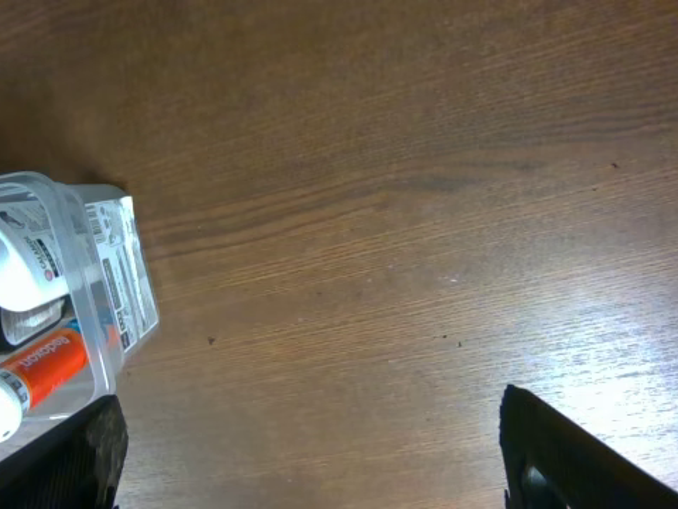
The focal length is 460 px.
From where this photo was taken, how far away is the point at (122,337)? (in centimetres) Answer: 25.4 cm
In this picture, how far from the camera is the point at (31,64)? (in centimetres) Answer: 29.5 cm
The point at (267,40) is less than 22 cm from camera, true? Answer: no
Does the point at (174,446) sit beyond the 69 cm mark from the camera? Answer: no
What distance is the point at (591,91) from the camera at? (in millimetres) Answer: 291 mm
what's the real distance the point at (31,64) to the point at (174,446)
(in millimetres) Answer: 299 mm
